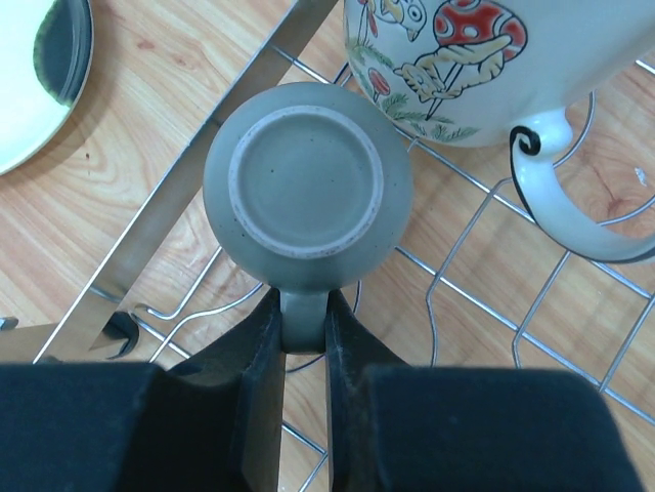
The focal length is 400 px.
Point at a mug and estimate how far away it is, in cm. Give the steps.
Location: (308, 185)
Opposite edges: (254, 97), (362, 276)
Size in pixels = sqrt((362 - 254)^2 + (276 - 97)^2) = 209 px
Physical size ≈ 5.7 cm
Distance = focal length * physical size / size in pixels = 400 * 5.7 / 209 = 10.9 cm
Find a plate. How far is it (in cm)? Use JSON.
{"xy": [46, 40], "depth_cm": 21.4}
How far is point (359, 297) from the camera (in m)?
0.205
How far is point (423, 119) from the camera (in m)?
0.144
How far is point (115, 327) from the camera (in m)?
0.196
